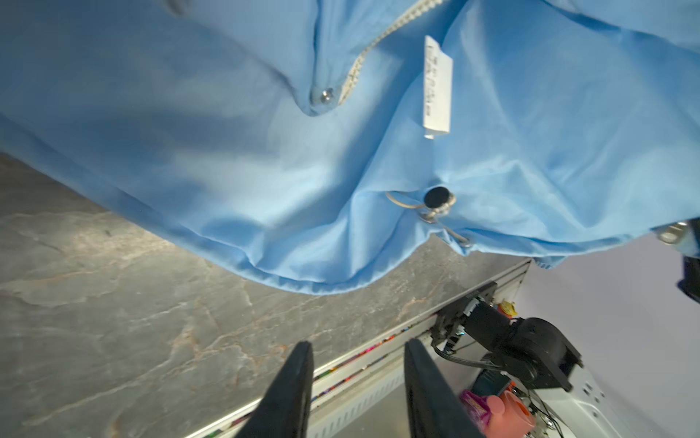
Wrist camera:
The distance from the camera to point x=613, y=409 minus the distance to point x=120, y=23 comes out to 20.4cm.
The vector from point x=191, y=77 to point x=132, y=66 has a length of 1.9cm.
Going straight from point x=267, y=126 to point x=182, y=417 covers 18.7cm.
Comparing point x=182, y=417 and point x=191, y=77, the smaller distance from the camera belongs to point x=191, y=77.
Comparing point x=267, y=126 with point x=132, y=66, the object at greater depth is point x=267, y=126.
The real-world distance between point x=120, y=23 and point x=613, y=409 is approximately 52.1cm.
The depth of point x=327, y=255 is 15.6cm.
